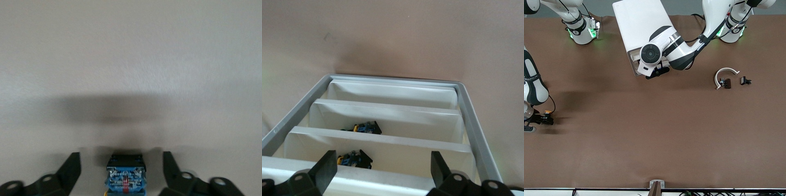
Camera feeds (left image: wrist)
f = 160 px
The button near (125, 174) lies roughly 2.7 centimeters from the fingertips.
